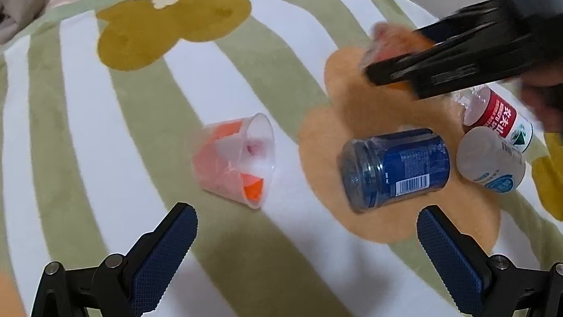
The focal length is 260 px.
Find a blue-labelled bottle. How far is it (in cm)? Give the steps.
Pixel: (393, 164)
Endpoints: (385, 134), (404, 199)
Apparent size = √((404 − 385)² + (199 − 134)²) = 68 px
Real size ≈ 5.6 cm
Depth = focal length × real size ÷ apparent size = 260 × 5.6 ÷ 68 = 21.4 cm
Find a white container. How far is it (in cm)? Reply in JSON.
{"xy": [490, 157], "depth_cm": 22.6}
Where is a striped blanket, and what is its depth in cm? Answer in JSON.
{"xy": [266, 51], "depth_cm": 32.1}
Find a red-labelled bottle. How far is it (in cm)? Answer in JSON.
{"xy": [494, 113], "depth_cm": 26.0}
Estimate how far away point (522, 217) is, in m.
0.260
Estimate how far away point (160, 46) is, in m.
0.296
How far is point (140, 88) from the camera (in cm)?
25.4
